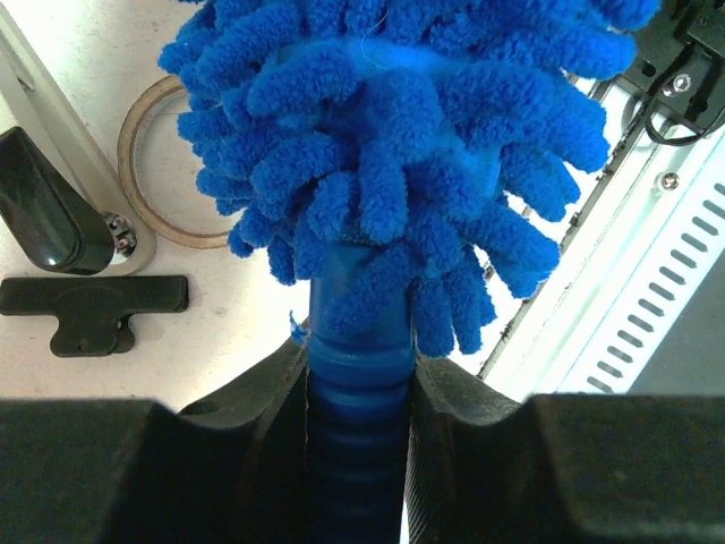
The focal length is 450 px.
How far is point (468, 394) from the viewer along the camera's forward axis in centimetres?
8.2

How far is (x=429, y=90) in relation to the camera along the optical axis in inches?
3.05

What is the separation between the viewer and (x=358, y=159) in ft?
0.277

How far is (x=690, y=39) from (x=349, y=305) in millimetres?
256

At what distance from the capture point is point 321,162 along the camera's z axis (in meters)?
0.082

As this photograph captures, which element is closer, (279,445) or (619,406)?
(619,406)

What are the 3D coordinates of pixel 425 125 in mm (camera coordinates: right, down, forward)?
(11, -25, 77)

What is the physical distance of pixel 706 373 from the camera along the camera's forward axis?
10.62 inches

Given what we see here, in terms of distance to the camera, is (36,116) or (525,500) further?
(36,116)

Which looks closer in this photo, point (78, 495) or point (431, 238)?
point (78, 495)

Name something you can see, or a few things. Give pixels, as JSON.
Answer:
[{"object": "tape ring", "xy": [141, 169]}]

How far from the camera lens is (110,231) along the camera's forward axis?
0.690 feet

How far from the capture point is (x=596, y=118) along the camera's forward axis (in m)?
0.085

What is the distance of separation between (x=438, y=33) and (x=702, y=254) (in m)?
0.259

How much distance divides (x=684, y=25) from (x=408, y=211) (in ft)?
0.793

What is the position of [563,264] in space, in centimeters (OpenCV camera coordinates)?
(11.7, -0.4, 25.8)

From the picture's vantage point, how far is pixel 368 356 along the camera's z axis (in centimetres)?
9.6

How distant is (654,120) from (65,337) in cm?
34.5
